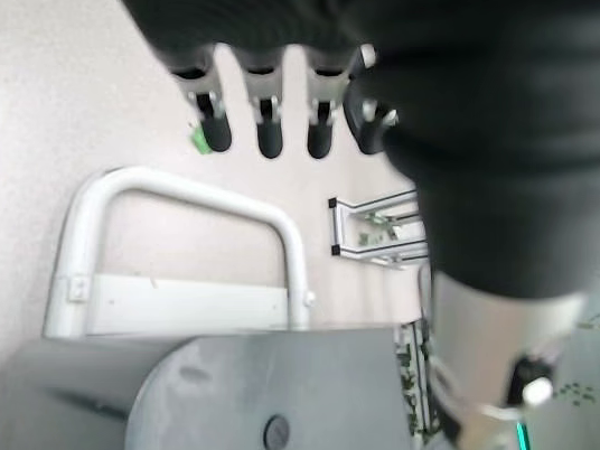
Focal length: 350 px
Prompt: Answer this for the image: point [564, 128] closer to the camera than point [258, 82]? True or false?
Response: True

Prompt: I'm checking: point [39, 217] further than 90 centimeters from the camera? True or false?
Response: False

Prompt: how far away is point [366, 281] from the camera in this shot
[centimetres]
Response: Approximately 122.5 centimeters.

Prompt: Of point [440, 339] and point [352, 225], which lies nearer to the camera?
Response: Point [440, 339] sits closer.

